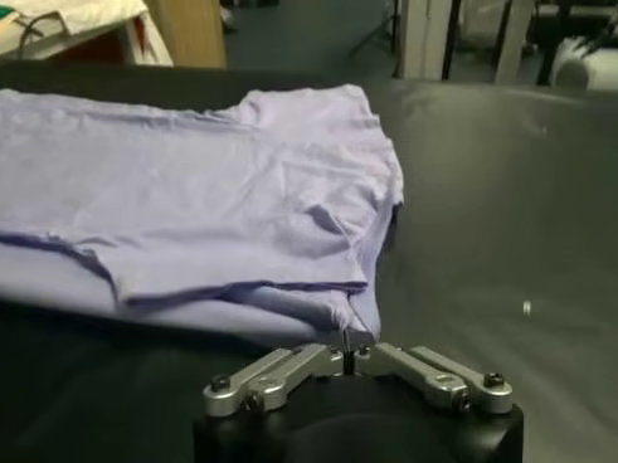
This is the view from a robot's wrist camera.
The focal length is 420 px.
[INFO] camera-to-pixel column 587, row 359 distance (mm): 234
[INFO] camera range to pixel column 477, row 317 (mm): 260
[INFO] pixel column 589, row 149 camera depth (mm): 415
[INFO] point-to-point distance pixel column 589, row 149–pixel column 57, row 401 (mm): 500
